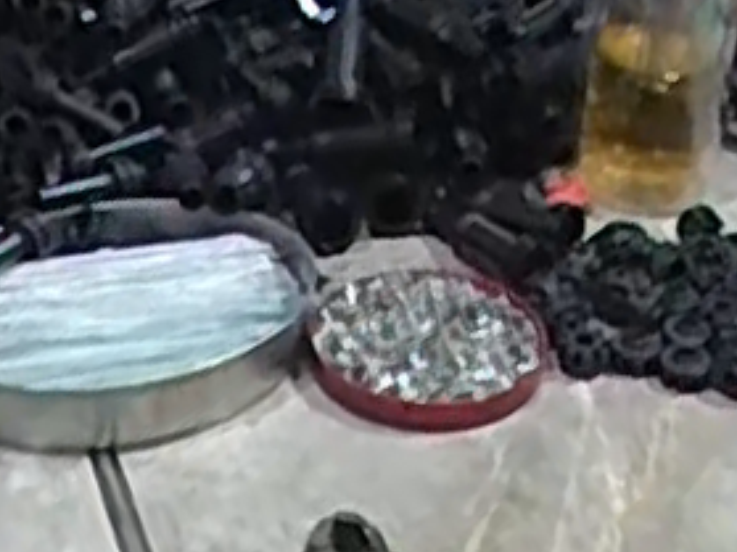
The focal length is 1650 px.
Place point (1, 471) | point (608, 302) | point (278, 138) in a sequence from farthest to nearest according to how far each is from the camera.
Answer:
point (278, 138) → point (608, 302) → point (1, 471)

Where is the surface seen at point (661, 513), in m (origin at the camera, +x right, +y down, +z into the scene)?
(0.093, 0.075, 0.519)

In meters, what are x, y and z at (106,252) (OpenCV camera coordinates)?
(-0.094, -0.009, 0.609)

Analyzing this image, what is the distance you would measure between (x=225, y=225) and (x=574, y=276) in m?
0.129

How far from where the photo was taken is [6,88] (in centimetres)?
63.2

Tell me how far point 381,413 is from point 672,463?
0.319 feet

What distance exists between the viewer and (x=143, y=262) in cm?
60.7

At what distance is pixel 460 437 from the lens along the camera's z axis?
54.8cm

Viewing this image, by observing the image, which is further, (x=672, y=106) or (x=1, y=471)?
(x=672, y=106)

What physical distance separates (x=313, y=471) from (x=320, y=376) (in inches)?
1.77

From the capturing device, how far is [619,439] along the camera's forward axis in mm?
549

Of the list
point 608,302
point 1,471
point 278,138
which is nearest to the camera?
point 1,471

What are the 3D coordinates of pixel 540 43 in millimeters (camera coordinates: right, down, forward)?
(74, -100, 706)

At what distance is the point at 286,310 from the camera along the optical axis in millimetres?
595

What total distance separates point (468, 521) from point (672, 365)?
0.353 ft

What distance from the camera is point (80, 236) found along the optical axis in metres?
0.606

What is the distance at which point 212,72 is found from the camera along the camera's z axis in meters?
0.677

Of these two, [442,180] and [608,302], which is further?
[442,180]

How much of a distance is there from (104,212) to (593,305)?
0.589 feet

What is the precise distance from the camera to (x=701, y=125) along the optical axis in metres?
0.677

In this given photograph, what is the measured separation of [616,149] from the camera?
0.689 metres

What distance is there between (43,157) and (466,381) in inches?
7.21

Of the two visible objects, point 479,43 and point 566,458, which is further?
point 479,43
